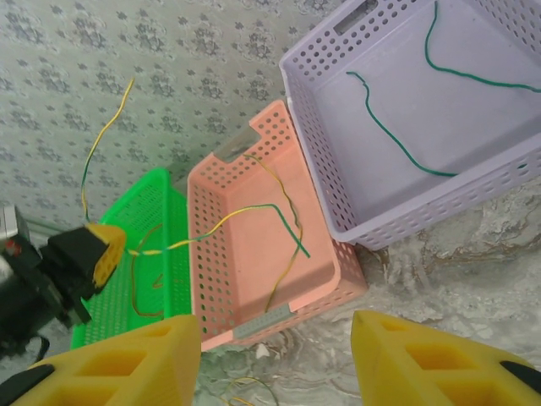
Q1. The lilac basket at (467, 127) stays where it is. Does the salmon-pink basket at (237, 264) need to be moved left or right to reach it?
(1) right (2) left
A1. 1

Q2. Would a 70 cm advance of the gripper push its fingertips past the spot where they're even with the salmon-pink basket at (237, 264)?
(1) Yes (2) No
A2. 1

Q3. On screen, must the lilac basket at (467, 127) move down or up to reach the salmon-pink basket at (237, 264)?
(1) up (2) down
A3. 2

